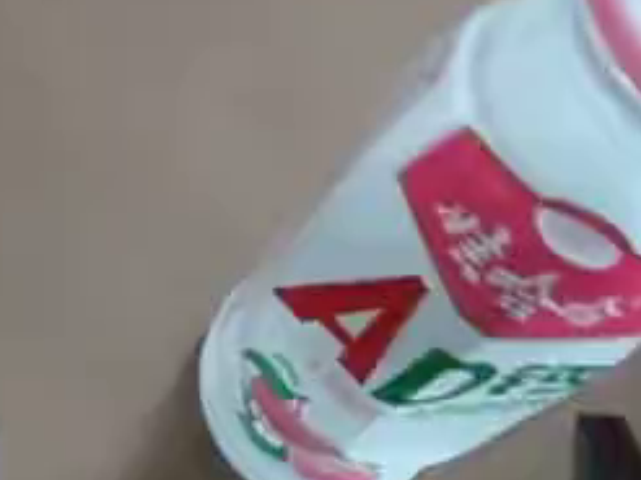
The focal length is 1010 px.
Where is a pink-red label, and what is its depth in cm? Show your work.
Pixel: (533, 268)
Opposite edges: (400, 183), (639, 334)
Apparent span = sqrt((639 - 400)^2 + (334 - 183)^2) = 283 px
Physical span ≈ 4.5 cm
Depth = focal length * physical span / apparent span = 1010 * 4.5 / 283 = 16.1 cm
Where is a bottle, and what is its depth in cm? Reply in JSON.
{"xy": [580, 151], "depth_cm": 14.2}
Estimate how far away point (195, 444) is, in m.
0.262
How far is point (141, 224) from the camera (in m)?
0.287
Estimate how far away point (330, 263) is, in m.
0.188
